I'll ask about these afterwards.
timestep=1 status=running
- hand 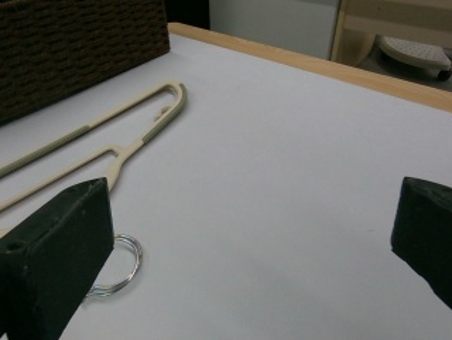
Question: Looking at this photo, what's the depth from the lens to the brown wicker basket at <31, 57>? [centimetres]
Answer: Roughly 36.9cm.

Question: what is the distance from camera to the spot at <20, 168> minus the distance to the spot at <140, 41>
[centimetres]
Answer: Estimated -15.1cm.

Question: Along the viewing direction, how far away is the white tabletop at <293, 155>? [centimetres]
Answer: Maybe 31.8cm.

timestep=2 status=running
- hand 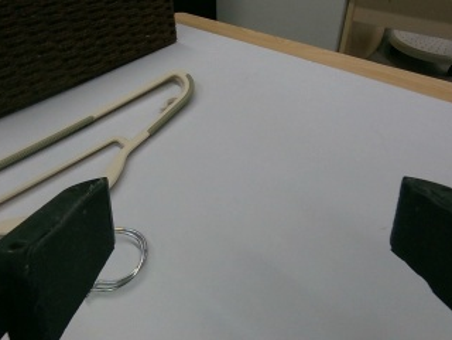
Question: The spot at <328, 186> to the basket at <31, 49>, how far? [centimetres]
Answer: Estimated: 36.7cm.

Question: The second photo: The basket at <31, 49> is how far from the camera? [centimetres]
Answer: 35.9cm.

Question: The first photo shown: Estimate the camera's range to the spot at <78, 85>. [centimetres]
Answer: That's 42.7cm.

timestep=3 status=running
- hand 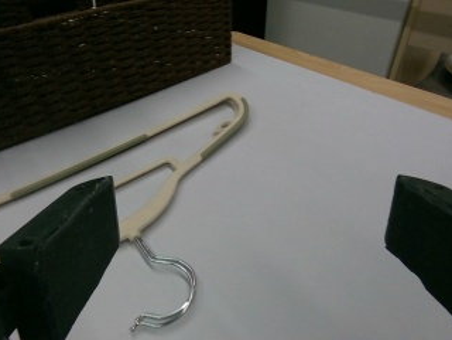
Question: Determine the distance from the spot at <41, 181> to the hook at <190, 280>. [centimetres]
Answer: Roughly 19.5cm.

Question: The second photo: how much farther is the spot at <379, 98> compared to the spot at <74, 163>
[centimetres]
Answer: Around 6.0cm, I think.

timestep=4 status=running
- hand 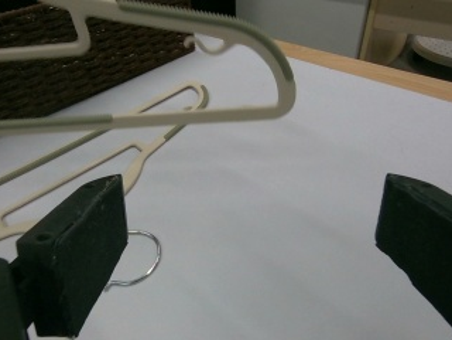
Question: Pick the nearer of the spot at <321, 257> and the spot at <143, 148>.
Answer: The closer one is the spot at <321, 257>.

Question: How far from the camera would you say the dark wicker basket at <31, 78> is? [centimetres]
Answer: I'd estimate 37.0cm.

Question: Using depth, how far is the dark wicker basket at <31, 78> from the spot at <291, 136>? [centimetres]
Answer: My estimate is 31.9cm.

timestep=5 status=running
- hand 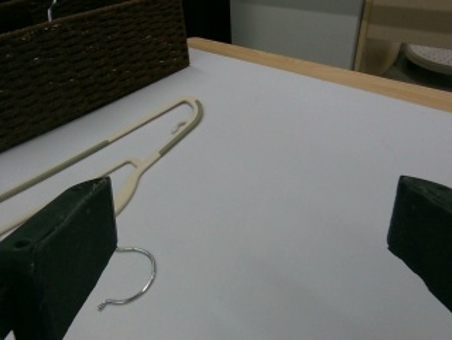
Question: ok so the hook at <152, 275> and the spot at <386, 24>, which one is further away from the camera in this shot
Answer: I'd go with the spot at <386, 24>.

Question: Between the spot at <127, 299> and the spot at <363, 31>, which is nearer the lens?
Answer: The spot at <127, 299>.

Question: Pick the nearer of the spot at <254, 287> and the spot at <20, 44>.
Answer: That's the spot at <254, 287>.

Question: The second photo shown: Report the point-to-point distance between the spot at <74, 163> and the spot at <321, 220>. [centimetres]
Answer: roughly 24.2cm

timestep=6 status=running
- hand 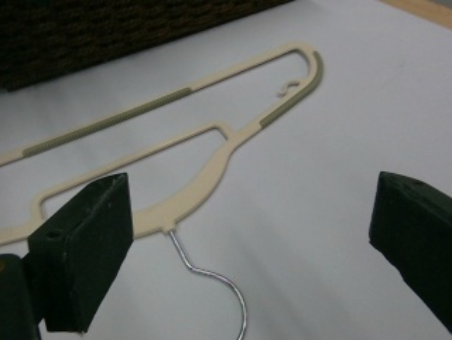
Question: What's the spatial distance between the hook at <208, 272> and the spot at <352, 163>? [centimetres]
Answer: About 12.8cm apart.

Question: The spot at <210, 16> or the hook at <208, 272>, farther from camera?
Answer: the spot at <210, 16>

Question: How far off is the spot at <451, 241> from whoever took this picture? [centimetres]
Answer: Estimated at 7.0cm.

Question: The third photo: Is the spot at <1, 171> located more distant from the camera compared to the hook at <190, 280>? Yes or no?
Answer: Yes

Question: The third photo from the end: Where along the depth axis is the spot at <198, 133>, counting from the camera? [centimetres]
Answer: 35.1cm or so.

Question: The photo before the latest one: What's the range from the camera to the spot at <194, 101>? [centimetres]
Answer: Depth: 42.6cm.

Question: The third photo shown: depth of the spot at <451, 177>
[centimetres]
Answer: Looks like 29.3cm.

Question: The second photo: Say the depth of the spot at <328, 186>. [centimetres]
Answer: The spot at <328, 186> sits about 27.1cm away.

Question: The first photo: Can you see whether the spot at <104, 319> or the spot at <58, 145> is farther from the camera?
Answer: The spot at <58, 145>, I'd say.

